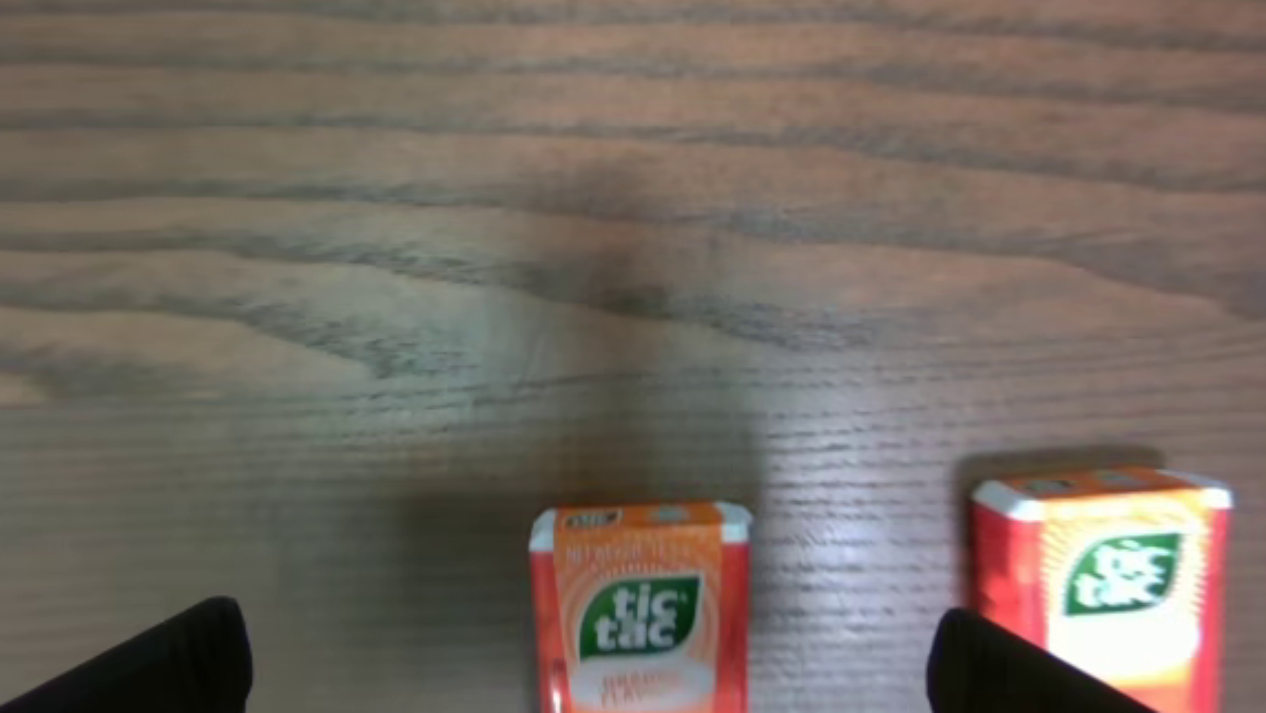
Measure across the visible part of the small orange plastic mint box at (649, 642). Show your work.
Real size ~ 3.6 cm
Endpoints: (538, 642), (744, 642)
Size in pixels = 744 - 538 = 206 px
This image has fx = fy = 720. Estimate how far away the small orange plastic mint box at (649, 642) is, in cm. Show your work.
Depth = focal length * real size / size in pixels = 720 * 3.6 / 206 = 12.6 cm
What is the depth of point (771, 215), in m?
0.13
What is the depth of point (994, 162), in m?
0.13
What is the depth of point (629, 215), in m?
0.13
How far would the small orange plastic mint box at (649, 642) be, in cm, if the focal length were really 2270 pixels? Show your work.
Depth = focal length * real size / size in pixels = 2270 * 3.6 / 206 = 39.7 cm
